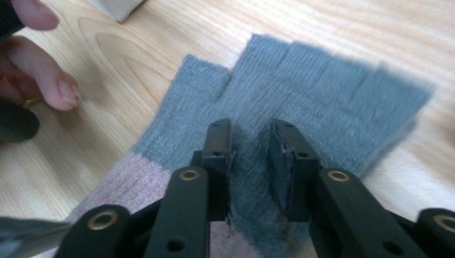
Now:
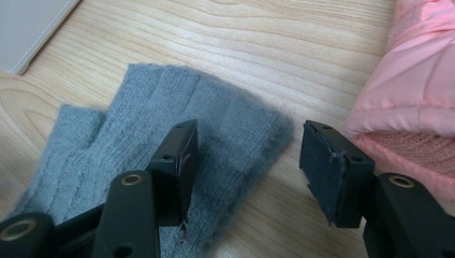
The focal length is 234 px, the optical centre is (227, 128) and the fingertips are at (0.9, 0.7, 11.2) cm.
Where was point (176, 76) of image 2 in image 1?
[307, 53]
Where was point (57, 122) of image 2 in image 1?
[182, 70]
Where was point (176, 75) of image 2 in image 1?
[307, 52]
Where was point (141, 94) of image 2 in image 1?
[268, 62]
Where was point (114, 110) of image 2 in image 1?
[240, 72]
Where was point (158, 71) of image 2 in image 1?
[286, 45]
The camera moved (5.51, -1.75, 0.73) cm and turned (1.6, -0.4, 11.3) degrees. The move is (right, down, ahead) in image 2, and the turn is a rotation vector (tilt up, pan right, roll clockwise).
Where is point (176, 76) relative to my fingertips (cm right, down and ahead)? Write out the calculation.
Match in image 1: (307, 53)
Lens distortion: small
Corrected for the turn = (307, 53) rotated by (-1.6, 0.4, -11.3) degrees = (293, 46)
Disparity in x = 293 - 176 = 117 px
Pixels from centre = 293 - 227 = 66 px
Depth = (focal length * move right - pixels from centre * move ahead) / disparity = (234 * 5.51 - 66 * 0.73) / 117 = (1289.34 - 48.18) / 117 = 1241.16 / 117 = 10.6 cm
Right of the camera = (x - centre x) * depth / focal length = (176 - 227) * 10.6 / 234 = -2.3 cm
Down from the camera = (y - centre y) * depth / focal length = (76 - 128) * 10.6 / 234 = -2.4 cm
From the fingertips = (right, down, depth) - fingertips = (-2.3, -2.4, 10.6) - (0.9, 0.7, 11.2) = (-3.2, -3.1, -0.6) cm
Between the fingers? no
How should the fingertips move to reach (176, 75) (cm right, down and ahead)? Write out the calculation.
Match in image 1: (307, 52)
Lens distortion: small
Corrected for the turn = (307, 52) rotated by (-1.6, 0.4, -11.3) degrees = (292, 45)
Disparity in x = 292 - 176 = 116 px
Pixels from centre = 292 - 227 = 65 px
Depth = (focal length * move right - pixels from centre * move ahead) / disparity = (234 * 5.51 - 65 * 0.73) / 116 = (1289.34 - 47.45) / 116 = 1241.89 / 116 = 10.7 cm
Right of the camera = (x - centre x) * depth / focal length = (176 - 227) * 10.7 / 234 = -2.3 cm
Down from the camera = (y - centre y) * depth / focal length = (75 - 128) * 10.7 / 234 = -2.4 cm
From the fingertips = (right, down, depth) - fingertips = (-2.3, -2.4, 10.7) - (0.9, 0.7, 11.2) = (-3.2, -3.1, -0.5) cm
Between the fingers? no
